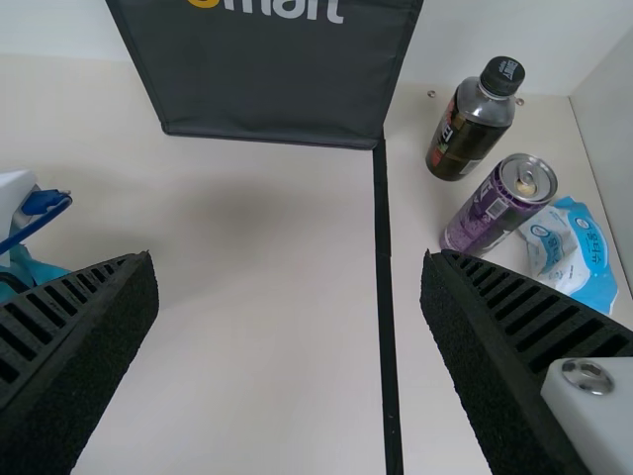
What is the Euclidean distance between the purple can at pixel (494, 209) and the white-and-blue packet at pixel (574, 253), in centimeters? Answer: 12.5 cm
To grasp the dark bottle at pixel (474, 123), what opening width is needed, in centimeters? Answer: 7.1 cm
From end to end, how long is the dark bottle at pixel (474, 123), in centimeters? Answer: 16.7 cm
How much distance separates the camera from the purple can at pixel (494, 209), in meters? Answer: 0.371 m
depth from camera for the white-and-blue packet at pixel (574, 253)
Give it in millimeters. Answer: 416 mm
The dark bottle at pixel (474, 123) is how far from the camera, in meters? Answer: 0.429 m
